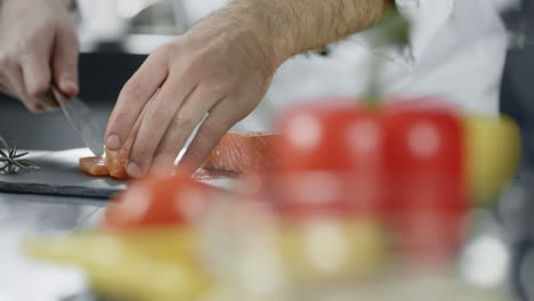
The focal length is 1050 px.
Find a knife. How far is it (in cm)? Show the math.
Pixel: (81, 121)
Endpoints: (55, 87), (103, 153)
Apparent size = √((103 - 55)² + (153 - 87)²) = 82 px
True size ≈ 7.2 cm
Distance = focal length × true size / apparent size = 1050 × 7.2 / 82 = 92.2 cm
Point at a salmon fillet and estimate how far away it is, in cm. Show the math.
Pixel: (217, 161)
Endpoints: (80, 168), (269, 152)
Apparent size = √((269 - 80)² + (168 - 152)²) = 190 px
True size ≈ 16.0 cm
Distance = focal length × true size / apparent size = 1050 × 16.0 / 190 = 88.4 cm
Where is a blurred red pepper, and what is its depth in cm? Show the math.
Pixel: (377, 170)
Endpoints: (276, 143), (466, 195)
Apparent size = √((466 - 276)² + (195 - 143)²) = 197 px
True size ≈ 9.1 cm
Distance = focal length × true size / apparent size = 1050 × 9.1 / 197 = 48.5 cm
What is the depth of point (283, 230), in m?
0.45
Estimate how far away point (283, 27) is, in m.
0.87
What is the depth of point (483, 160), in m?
0.65
